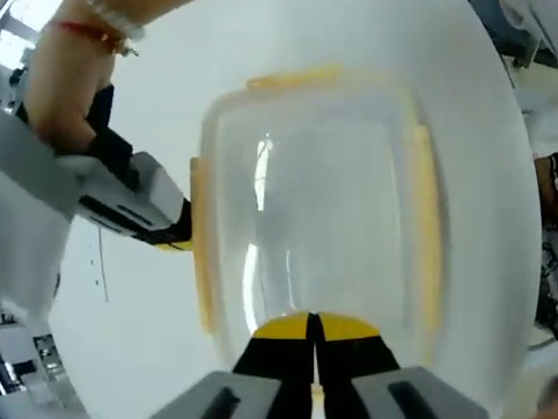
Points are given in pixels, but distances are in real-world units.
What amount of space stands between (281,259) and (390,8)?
0.29 meters

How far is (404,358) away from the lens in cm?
16.6

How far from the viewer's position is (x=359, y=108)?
19.1 cm

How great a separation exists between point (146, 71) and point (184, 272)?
306 millimetres

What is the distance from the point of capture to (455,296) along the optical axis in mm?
155

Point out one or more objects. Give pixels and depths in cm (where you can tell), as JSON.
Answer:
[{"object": "clear storage box", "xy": [329, 212]}, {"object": "white table", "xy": [120, 326], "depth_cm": 29.2}, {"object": "bead bracelet", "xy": [110, 21]}]

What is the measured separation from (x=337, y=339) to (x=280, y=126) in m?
0.18

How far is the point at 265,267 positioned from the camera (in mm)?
212

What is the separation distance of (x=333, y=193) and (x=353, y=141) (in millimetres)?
47

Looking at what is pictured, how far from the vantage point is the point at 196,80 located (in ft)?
0.84

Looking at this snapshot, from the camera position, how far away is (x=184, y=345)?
0.24m

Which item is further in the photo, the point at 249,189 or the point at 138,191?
the point at 249,189

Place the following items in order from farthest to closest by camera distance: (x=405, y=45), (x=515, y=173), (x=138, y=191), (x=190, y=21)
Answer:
1. (x=190, y=21)
2. (x=405, y=45)
3. (x=515, y=173)
4. (x=138, y=191)

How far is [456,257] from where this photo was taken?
0.16m

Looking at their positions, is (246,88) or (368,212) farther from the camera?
(246,88)

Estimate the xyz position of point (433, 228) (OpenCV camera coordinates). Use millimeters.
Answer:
(122, 17, 166)

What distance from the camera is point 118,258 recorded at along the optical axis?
289mm

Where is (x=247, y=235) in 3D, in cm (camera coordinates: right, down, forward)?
(-2.9, 2.3, 22.0)
